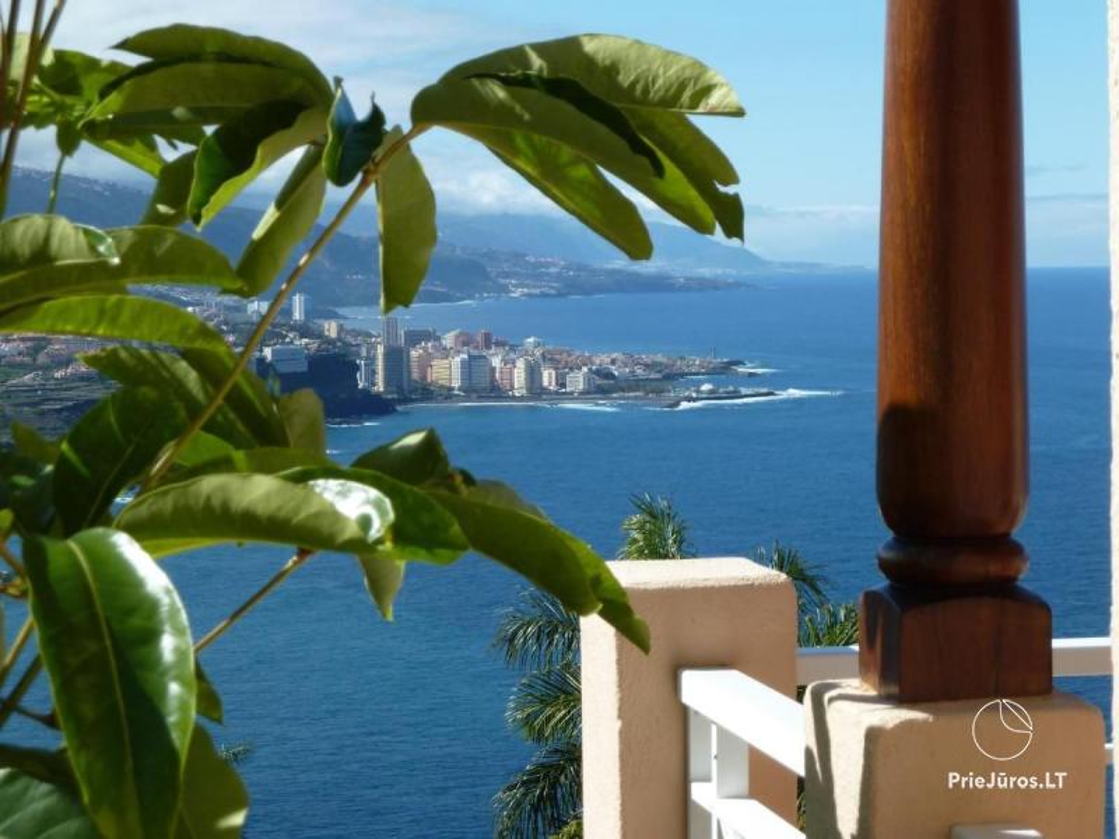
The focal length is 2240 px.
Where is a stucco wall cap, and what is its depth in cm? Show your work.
Position in the image: (694, 574)
Edges: (610, 568), (788, 579)
Span in the image = √((788 - 610)² + (579 - 568)²) = 178 px
Actual span ≈ 27.0 cm
Depth = focal length · actual span / span in the image = 2240 · 27.0 / 178 = 339.8 cm
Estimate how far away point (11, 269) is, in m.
3.087
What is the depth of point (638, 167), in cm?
311.3
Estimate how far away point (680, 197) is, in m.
3.140
